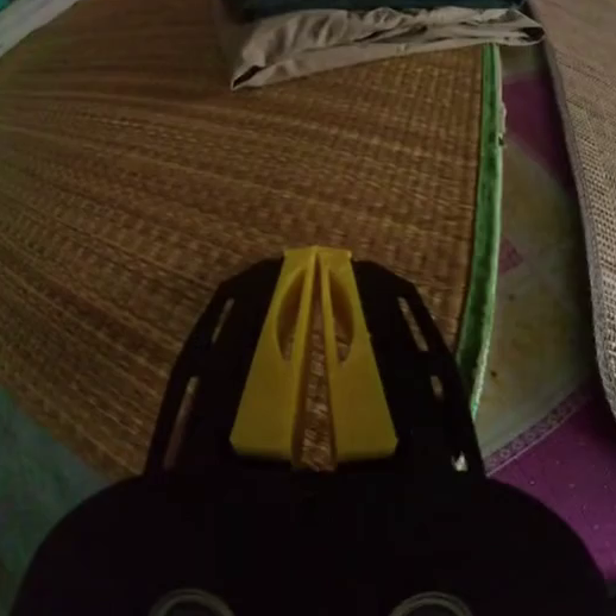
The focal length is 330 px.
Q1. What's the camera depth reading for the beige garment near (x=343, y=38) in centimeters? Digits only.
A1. 26.7

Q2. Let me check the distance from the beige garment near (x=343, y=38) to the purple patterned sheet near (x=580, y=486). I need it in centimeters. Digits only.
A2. 43.9

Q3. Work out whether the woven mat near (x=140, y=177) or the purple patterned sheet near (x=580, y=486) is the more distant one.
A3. woven mat

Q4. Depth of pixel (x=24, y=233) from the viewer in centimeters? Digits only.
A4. 24.5

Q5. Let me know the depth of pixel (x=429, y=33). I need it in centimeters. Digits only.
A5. 28.4

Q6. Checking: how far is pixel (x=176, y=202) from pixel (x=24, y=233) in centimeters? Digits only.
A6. 16.5

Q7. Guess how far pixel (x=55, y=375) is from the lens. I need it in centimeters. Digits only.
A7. 20.0

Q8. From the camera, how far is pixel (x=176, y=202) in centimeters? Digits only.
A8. 24.2

